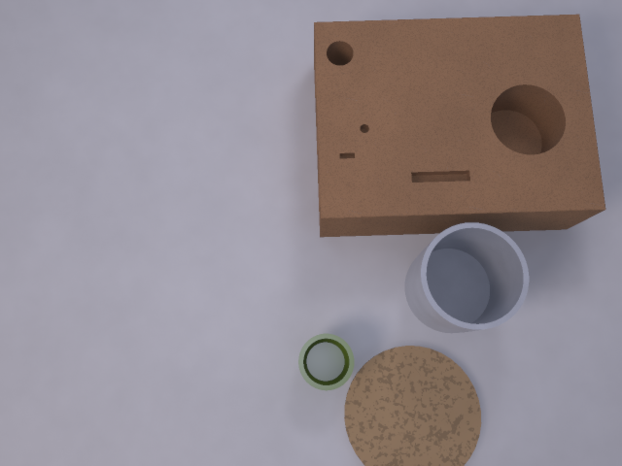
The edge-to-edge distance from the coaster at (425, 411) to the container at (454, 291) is 15 millimeters.
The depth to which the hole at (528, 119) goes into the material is 45 millimeters.
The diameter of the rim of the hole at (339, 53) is 20 millimeters.
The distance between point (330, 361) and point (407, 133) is 179 millimeters.
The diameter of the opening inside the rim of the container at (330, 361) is 33 millimeters.
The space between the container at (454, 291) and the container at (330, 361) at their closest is 57 millimeters.
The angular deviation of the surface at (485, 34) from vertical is 90 degrees.
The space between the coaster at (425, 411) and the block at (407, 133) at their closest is 87 millimeters.
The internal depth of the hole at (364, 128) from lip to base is 8 millimeters.
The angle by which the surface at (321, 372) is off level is 0 degrees.
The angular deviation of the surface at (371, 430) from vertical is 90 degrees.
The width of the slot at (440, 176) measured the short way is 8 millimeters.
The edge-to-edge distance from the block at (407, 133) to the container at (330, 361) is 77 millimeters.
